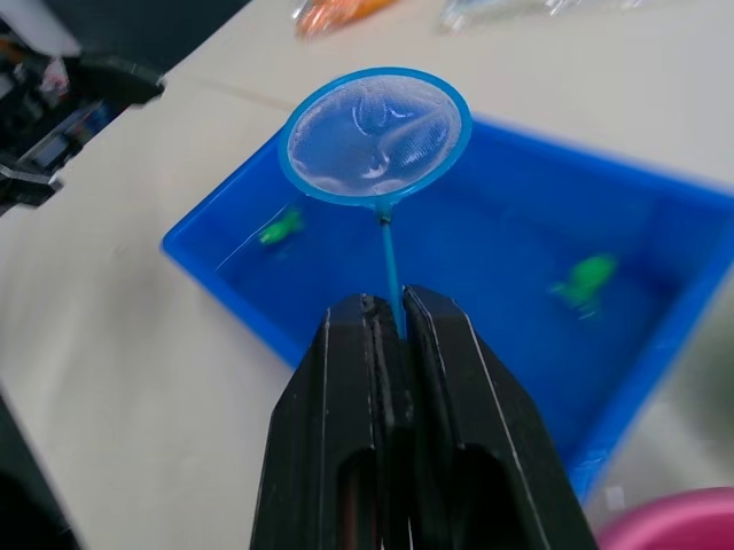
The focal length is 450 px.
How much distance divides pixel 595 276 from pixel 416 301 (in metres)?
0.189

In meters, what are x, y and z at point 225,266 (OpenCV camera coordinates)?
(-0.110, -0.004, 0.348)

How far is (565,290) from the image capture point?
0.242m

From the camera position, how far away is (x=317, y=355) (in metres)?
0.068

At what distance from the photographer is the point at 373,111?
7.03 inches

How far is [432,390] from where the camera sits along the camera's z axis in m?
0.063

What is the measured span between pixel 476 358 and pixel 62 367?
43.3cm

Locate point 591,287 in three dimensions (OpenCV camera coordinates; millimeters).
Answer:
(117, 8, 234)

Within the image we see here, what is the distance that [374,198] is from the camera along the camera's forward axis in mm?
162

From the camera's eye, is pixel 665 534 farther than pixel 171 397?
No

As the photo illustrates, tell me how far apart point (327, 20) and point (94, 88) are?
43.2cm

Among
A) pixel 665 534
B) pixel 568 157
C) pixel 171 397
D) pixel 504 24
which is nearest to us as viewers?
pixel 665 534

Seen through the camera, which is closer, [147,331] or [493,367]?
[493,367]

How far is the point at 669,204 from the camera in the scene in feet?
0.670

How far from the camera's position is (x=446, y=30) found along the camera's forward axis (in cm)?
50.4

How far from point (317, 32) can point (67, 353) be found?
0.495 m

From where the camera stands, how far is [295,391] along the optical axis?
2.57 inches

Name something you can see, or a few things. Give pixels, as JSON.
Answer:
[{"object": "net", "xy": [376, 135]}]
